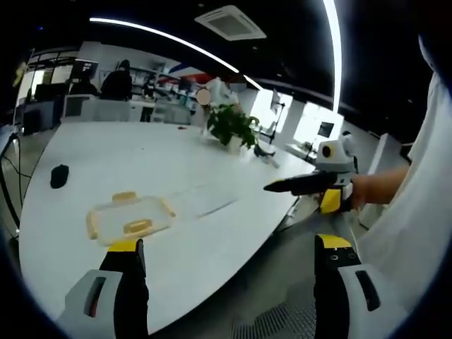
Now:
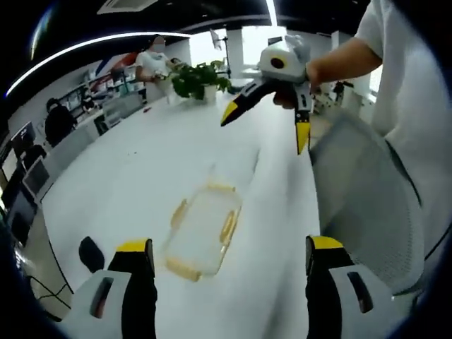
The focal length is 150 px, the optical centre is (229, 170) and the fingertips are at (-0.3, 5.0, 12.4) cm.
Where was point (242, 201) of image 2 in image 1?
[170, 226]
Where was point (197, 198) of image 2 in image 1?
[145, 200]
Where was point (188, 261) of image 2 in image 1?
[99, 226]
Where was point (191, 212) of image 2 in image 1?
[134, 205]
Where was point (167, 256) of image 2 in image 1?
[92, 213]
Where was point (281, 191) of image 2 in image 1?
[211, 242]
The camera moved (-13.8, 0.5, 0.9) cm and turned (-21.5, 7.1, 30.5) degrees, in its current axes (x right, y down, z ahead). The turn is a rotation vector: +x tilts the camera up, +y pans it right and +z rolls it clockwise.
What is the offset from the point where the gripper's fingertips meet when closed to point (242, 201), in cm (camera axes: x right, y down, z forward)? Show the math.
Match in image 1: (170, 226)
Lens distortion: small
Without the rotation = (170, 226) rotated by (21.5, -7.1, -30.5) degrees = (176, 196)
Disparity in x = 176 - 242 = -66 px
Pixels from centre = 176 - 229 = -53 px
Depth = (focal length * move right - pixels from centre * move ahead) / disparity = (150 * (-13.8) - (-53) * 0.9) / (-66) = (-2070 - (-47.7)) / (-66) = -2022.3 / (-66) = 30.6 cm
Right of the camera: about 2.7 cm
Down from the camera: about 6.5 cm
Offset = (right, down, depth) - fingertips = (2.7, 6.5, 30.6) - (-0.3, 5.0, 12.4) = (3.0, 1.5, 18.2) cm
Is that point where the fingertips would close? no
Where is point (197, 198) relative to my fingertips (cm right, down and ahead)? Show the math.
Match in image 1: (145, 200)
Lens distortion: too large to triangulate
Depth: about 31.4 cm
Right of the camera: about -7.0 cm
Down from the camera: about 6.1 cm
Offset = (right, down, depth) - fingertips = (-7.0, 6.1, 31.4) - (-0.3, 5.0, 12.4) = (-6.7, 1.1, 19.0) cm
Is that point where the fingertips would close? no
